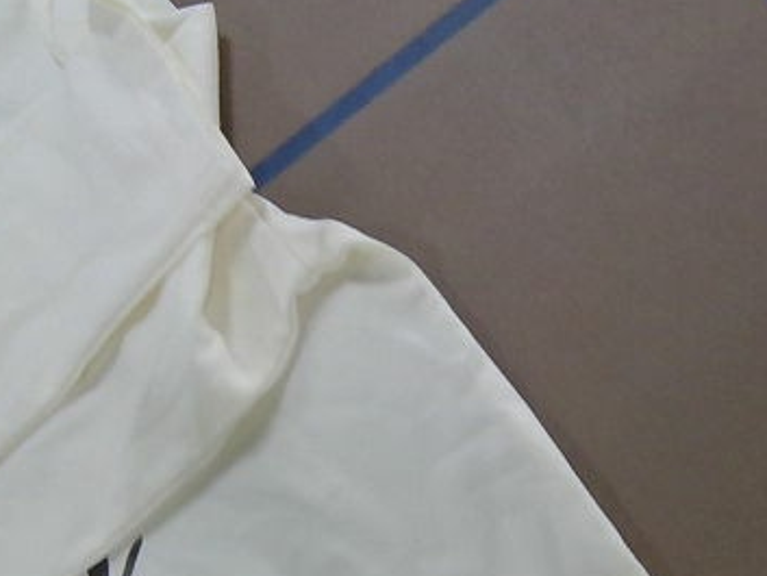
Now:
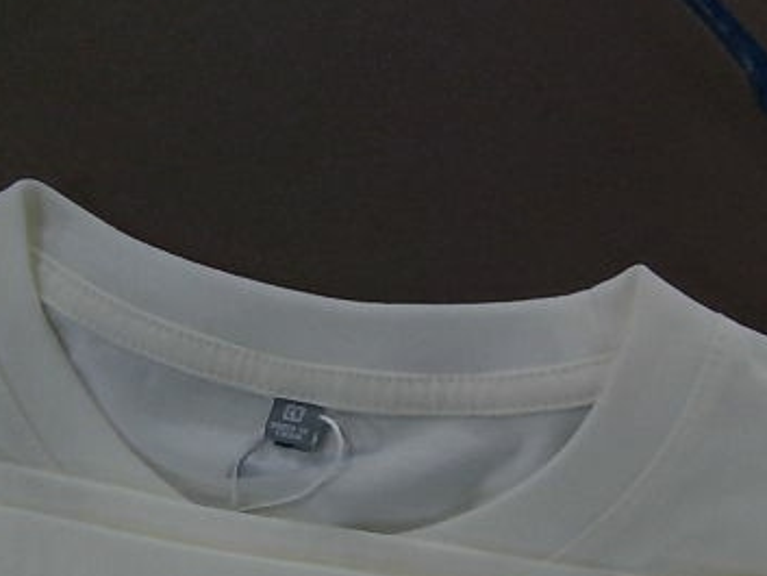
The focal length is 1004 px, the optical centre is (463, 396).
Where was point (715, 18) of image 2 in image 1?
out of view
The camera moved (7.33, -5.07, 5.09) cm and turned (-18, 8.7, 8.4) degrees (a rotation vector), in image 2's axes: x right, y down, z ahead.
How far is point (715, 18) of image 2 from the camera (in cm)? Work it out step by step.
Match in image 1: out of view, so can't triangulate
Estimated depth ~ 24.4 cm
